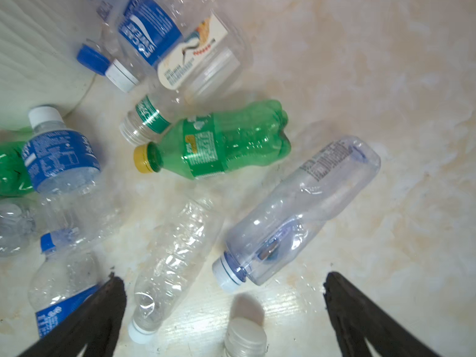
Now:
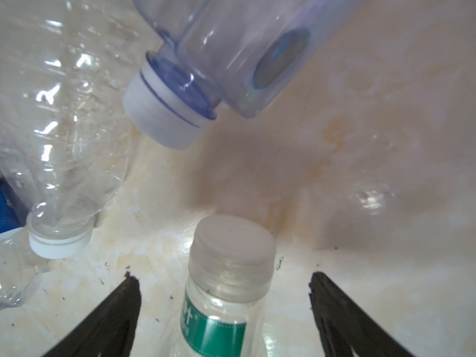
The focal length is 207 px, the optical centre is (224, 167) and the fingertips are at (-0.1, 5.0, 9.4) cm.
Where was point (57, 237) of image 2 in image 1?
[147, 329]
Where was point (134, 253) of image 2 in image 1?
[180, 342]
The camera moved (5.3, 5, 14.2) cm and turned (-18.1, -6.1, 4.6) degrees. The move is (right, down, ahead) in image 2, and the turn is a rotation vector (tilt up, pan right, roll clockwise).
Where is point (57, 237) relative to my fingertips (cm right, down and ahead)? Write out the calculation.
Same point in image 1: (147, 329)
Lens distortion: small
Without the rotation = (147, 329) rotated by (18.1, 6.1, -4.6) degrees = (190, 243)
Parallax in x = 190 - 57 = 133 px
Pixels from centre = 190 - 224 = -34 px
Depth = (focal length * move right - pixels from centre * move ahead) / parallax = (207 * 5.3 - (-34) * 14.2) / 133 = (1097.1 - (-482.8)) / 133 = 1579.9 / 133 = 11.9 cm
Right of the camera ~ -9.6 cm
Down from the camera ~ 3.8 cm
Offset = (right, down, depth) - fingertips = (-9.6, 3.8, 11.9) - (-0.1, 5.0, 9.4) = (-9.5, -1.2, 2.5) cm
Would closing now pinch that exact spot? no
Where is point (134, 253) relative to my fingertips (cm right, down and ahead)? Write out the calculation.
Same point in image 1: (180, 342)
Lens distortion: small
Without the rotation = (180, 342) rotated by (18.1, 6.1, -4.6) degrees = (218, 251)
Parallax in x = 218 - 134 = 84 px
Pixels from centre = 218 - 224 = -6 px
Depth = (focal length * move right - pixels from centre * move ahead) / parallax = (207 * 5.3 - (-6) * 14.2) / 84 = (1097.1 - (-85.2)) / 84 = 1182.3 / 84 = 14.1 cm
Right of the camera ~ -6.2 cm
Down from the camera ~ 5.6 cm
Offset = (right, down, depth) - fingertips = (-6.2, 5.6, 14.1) - (-0.1, 5.0, 9.4) = (-6.1, 0.6, 4.7) cm
Would closing now pinch that exact spot? no
